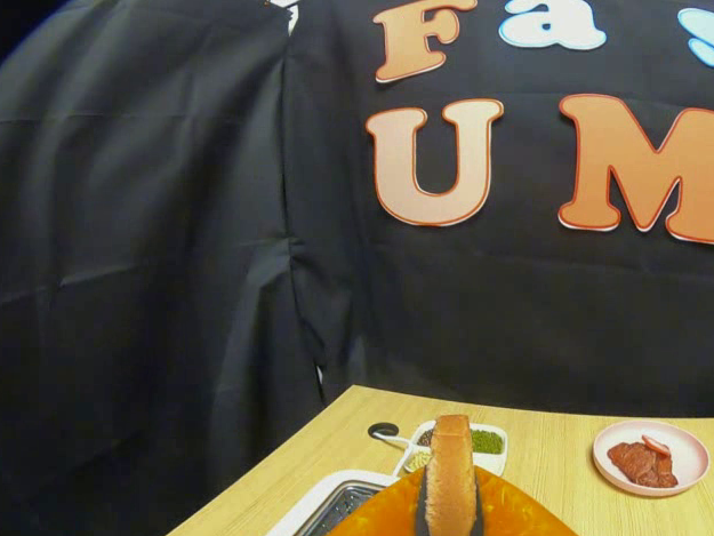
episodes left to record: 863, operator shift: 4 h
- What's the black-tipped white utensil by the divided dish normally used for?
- It looks like a spoon, normally used for scooping or serving food.
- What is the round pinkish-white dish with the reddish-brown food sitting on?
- A light wooden table
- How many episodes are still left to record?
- 863 episodes
- For this image, determine the depth of point <439, 71>. In cm, please.
- Approx. 72.2cm
- In this picture, how far from the camera is the spot at <527, 530>? In cm, please.
- Approx. 7.1cm
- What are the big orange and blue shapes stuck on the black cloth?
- Cut-out letters
